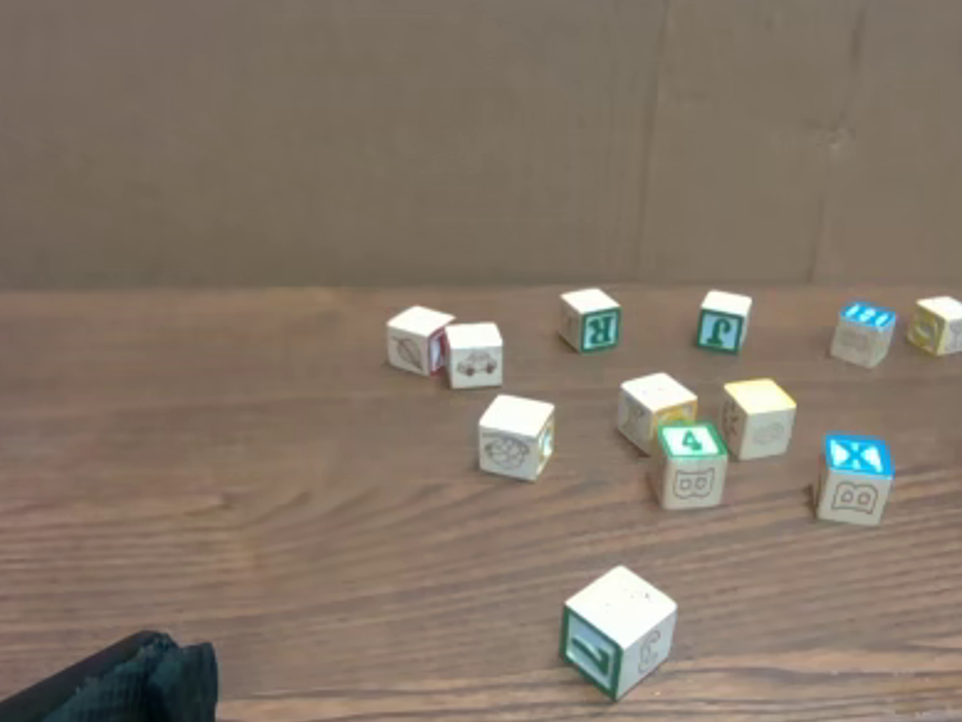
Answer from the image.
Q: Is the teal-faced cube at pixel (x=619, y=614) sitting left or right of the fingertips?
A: right
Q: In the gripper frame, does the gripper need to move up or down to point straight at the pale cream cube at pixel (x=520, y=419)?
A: down
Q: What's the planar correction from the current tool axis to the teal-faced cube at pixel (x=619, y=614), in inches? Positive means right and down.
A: [0.6, 5.0]
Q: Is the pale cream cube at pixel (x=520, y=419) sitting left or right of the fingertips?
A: left
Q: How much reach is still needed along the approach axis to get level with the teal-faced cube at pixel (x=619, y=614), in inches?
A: 6.1
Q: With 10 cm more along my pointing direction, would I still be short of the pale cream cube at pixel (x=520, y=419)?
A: yep
